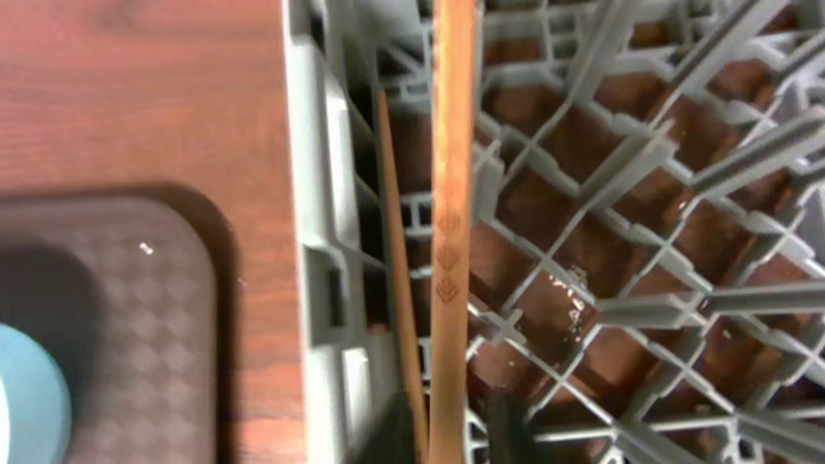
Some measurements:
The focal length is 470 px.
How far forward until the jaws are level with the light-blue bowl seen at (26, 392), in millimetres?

87 mm

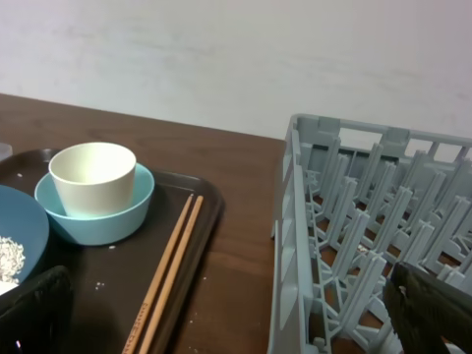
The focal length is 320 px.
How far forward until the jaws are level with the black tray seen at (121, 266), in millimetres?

169 mm

